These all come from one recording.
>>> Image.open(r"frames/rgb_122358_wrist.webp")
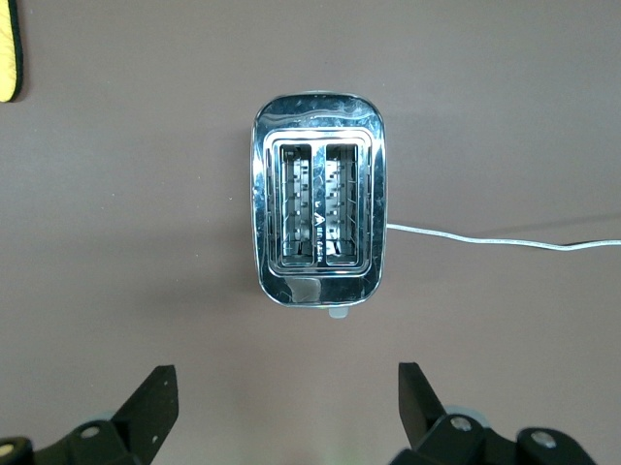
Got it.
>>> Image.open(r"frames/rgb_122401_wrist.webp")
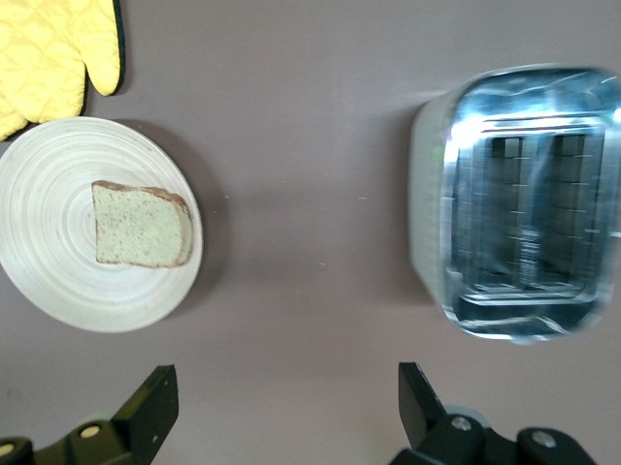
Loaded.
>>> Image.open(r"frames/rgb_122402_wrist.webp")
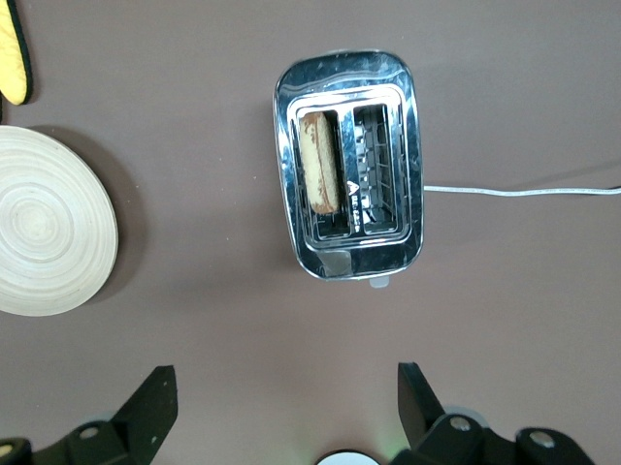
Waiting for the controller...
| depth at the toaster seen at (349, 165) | 408 mm |
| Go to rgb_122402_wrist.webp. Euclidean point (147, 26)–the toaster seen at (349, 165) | 390 mm |
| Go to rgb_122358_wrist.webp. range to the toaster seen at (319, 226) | 437 mm |
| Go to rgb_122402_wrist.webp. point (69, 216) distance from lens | 586 mm |
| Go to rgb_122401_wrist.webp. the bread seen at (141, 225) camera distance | 505 mm |
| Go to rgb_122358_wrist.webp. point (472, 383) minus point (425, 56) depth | 87 mm |
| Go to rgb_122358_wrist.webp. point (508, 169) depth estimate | 602 mm |
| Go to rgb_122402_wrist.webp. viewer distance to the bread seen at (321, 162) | 411 mm |
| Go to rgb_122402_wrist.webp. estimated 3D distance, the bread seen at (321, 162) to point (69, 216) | 433 mm |
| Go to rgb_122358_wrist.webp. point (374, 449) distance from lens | 682 mm |
